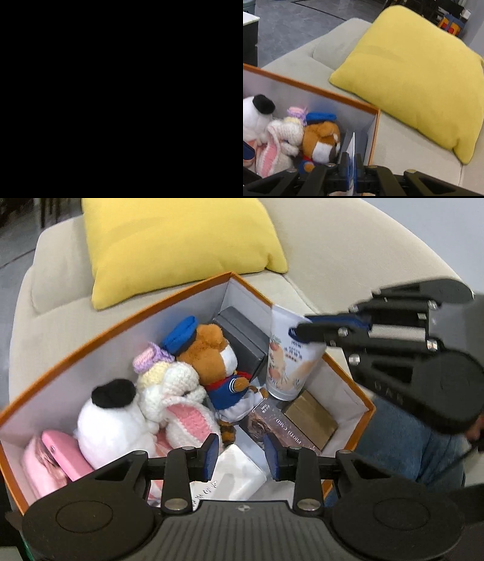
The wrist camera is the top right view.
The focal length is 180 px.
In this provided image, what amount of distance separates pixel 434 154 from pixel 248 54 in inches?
35.27

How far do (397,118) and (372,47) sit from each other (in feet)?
0.621

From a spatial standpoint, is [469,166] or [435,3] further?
[435,3]

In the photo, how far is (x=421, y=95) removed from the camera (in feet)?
1.346

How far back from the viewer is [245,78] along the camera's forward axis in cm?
25.3

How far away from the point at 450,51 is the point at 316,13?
2.083 m

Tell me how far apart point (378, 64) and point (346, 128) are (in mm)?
218

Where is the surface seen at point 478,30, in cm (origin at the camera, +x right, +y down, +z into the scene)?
(146.4, -89.4, 181.4)

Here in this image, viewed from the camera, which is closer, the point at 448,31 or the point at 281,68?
the point at 281,68

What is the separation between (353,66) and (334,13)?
2182 mm

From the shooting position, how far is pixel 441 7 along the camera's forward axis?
239.4 cm

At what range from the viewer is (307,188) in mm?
65

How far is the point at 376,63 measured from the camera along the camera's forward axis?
0.434 metres

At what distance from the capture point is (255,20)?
0.665 meters

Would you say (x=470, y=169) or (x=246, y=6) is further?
(x=246, y=6)

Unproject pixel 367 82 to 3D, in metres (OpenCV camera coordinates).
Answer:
(0.011, -0.038, 0.430)

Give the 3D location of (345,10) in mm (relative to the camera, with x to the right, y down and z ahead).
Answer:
(-261, -1409, 2608)

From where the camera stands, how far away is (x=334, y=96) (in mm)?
249

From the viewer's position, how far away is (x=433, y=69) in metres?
0.431

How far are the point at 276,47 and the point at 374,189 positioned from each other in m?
1.422

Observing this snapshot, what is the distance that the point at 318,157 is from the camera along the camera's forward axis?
22.1 centimetres

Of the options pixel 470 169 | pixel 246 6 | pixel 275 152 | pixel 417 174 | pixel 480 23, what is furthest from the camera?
pixel 480 23

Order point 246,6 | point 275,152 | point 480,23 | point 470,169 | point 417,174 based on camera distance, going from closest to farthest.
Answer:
point 417,174, point 275,152, point 470,169, point 246,6, point 480,23
